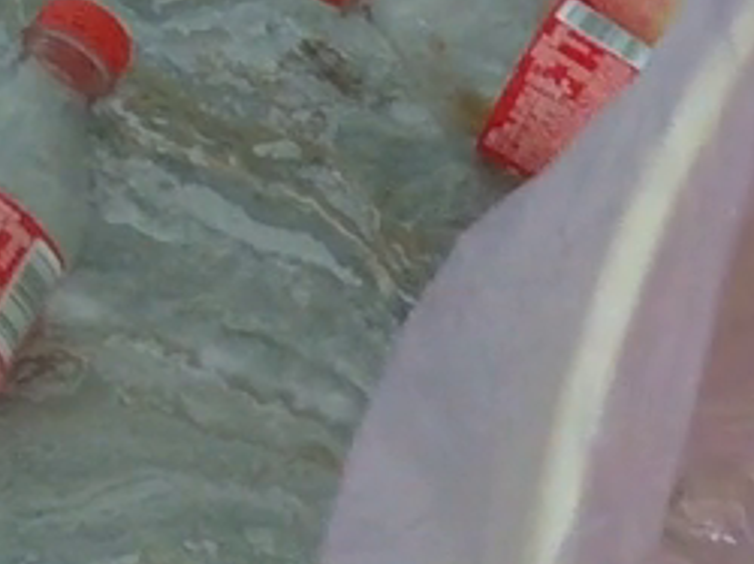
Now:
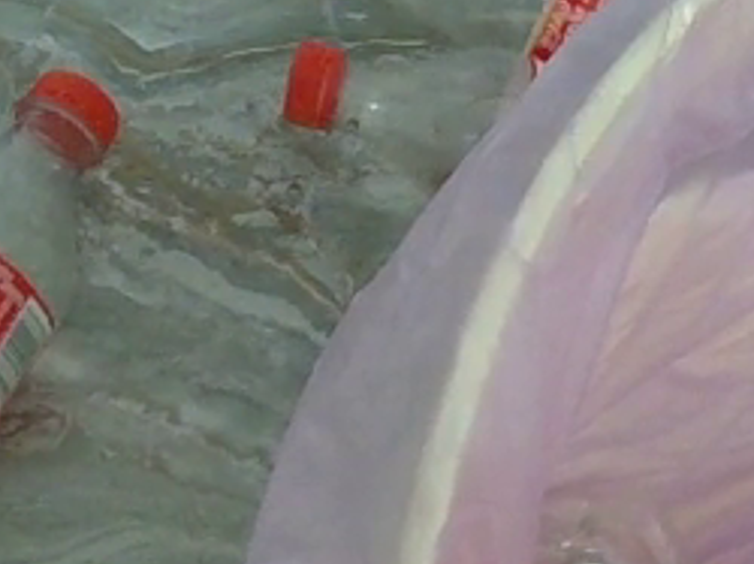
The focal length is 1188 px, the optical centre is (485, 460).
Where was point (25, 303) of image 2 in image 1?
[33, 244]
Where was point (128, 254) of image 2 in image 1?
[144, 189]
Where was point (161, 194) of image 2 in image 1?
[178, 125]
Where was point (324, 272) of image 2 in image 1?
[349, 206]
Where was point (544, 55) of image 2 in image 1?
out of view
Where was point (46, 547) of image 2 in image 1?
[64, 497]
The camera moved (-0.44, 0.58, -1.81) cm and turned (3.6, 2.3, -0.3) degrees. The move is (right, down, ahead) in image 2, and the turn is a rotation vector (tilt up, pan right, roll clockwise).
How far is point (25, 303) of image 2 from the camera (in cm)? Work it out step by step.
Same point in image 1: (33, 244)
Lens distortion: small
Corrected for the turn = (33, 244) rotated by (-3.6, -2.3, 0.3) degrees = (-17, 315)
Shift in x = -17 - 25 = -42 px
Pixels from centre = -17 - 485 = -502 px
Depth = (focal length · move right - pixels from centre · move ahead) / shift = (1188 · (-0.44) - (-502) · (-1.81)) / (-42) = (-522.72 - 908.62) / (-42) = -1431.34 / (-42) = 34.1 cm
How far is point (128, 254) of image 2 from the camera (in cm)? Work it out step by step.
Same point in image 1: (144, 189)
Lens distortion: small
Corrected for the turn = (144, 189) rotated by (-3.6, -2.3, 0.3) degrees = (98, 262)
Shift in x = 98 - 128 = -30 px
Pixels from centre = 98 - 485 = -387 px
Depth = (focal length · move right - pixels from centre · move ahead) / shift = (1188 · (-0.44) - (-387) · (-1.81)) / (-30) = (-522.72 - 700.47) / (-30) = -1223.19 / (-30) = 40.8 cm
